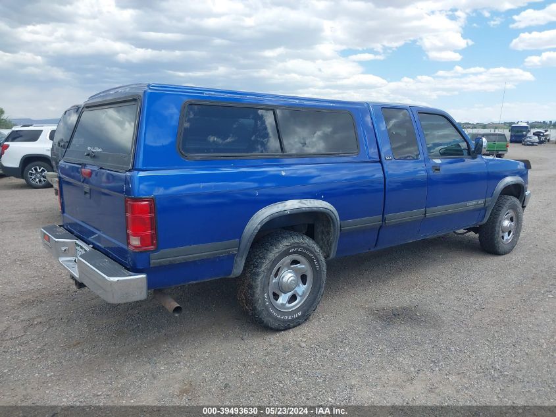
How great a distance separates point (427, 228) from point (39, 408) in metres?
4.05

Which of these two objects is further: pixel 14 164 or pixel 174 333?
pixel 14 164

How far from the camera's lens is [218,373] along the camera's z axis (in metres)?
3.08

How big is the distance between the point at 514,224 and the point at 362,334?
11.6ft

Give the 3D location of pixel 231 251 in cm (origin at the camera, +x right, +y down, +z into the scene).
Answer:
(-36, 33, 326)

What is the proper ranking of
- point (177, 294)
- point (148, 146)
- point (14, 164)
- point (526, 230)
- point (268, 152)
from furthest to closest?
point (14, 164)
point (526, 230)
point (177, 294)
point (268, 152)
point (148, 146)

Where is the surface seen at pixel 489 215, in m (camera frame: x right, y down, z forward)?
(2.78, 0.09, 5.59)

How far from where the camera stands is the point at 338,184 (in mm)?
3826

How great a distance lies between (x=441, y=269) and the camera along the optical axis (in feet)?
17.5

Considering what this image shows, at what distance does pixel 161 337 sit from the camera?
360 centimetres

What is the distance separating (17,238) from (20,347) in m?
3.71

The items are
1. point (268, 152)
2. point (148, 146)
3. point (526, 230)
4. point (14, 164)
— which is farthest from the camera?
point (14, 164)

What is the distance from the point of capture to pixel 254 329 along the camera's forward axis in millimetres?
3729

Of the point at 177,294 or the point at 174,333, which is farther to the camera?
the point at 177,294

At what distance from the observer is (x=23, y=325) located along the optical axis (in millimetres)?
3729

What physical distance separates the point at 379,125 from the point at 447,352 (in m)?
2.24

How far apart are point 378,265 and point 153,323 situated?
2.90 meters

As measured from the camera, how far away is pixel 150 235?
2.86 metres

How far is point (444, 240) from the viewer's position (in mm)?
6594

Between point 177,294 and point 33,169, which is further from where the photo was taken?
point 33,169

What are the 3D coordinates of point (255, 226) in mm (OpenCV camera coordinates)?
(-173, 137, 3279)

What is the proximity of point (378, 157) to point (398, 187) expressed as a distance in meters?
0.38

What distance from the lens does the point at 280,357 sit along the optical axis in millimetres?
3301
